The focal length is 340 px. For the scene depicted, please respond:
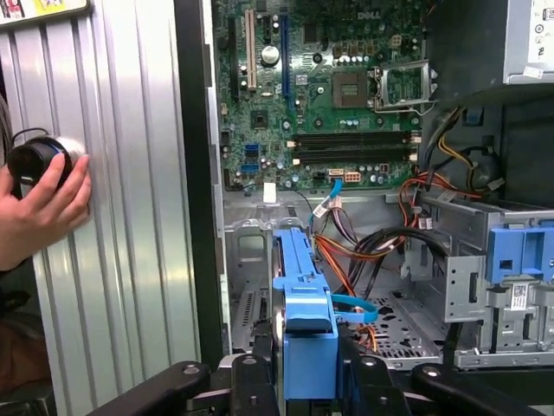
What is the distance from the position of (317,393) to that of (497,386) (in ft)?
0.867

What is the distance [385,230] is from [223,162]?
0.208 meters

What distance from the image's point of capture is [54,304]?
1.549ft

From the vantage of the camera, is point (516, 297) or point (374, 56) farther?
point (374, 56)

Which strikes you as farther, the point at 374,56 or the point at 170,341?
the point at 170,341

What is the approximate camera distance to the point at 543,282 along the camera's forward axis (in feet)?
0.963

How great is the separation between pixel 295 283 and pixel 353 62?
1.098 feet

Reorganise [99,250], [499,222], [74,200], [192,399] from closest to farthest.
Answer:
[192,399] < [499,222] < [74,200] < [99,250]

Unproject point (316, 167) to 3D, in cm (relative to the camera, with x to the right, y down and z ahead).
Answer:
(4.8, -5.4, 41.9)

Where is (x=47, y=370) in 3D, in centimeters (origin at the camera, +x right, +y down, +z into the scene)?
(-50.0, 34.4, 73.7)

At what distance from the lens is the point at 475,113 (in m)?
0.421

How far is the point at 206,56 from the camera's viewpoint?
260 millimetres

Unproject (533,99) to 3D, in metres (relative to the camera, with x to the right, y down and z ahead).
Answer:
(0.265, -0.117, 0.350)

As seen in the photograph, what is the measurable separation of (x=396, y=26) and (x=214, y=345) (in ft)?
1.297

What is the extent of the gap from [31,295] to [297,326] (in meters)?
1.118

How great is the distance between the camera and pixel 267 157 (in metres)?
0.419

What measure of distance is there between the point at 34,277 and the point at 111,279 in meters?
0.712

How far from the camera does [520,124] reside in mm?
390

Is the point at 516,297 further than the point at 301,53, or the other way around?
the point at 301,53

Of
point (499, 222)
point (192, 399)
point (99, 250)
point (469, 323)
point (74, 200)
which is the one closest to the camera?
point (192, 399)

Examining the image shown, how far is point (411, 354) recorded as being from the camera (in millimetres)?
317

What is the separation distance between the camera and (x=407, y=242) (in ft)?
1.294

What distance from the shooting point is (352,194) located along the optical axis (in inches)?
17.12
